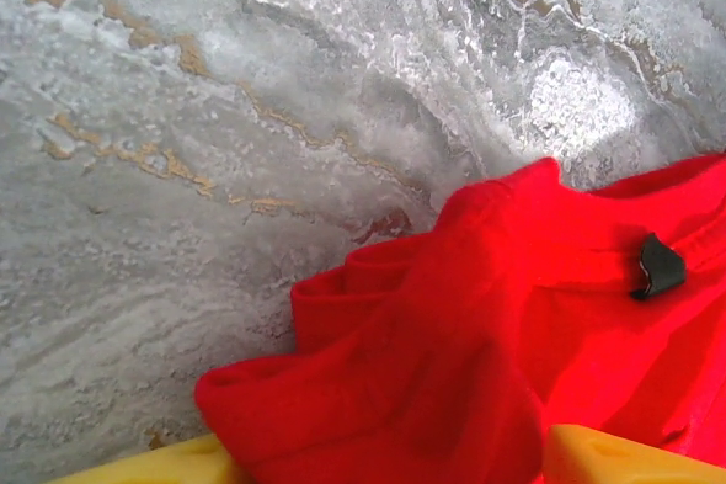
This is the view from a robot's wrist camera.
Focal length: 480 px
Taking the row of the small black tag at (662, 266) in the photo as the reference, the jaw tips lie below it.
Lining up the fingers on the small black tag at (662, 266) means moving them 6 centimetres to the right and 2 centimetres up.
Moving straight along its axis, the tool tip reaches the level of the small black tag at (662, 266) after 4 centimetres.
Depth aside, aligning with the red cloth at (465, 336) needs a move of 1 centimetre to the right and 3 centimetres up.
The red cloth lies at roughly 8 centimetres from the camera.
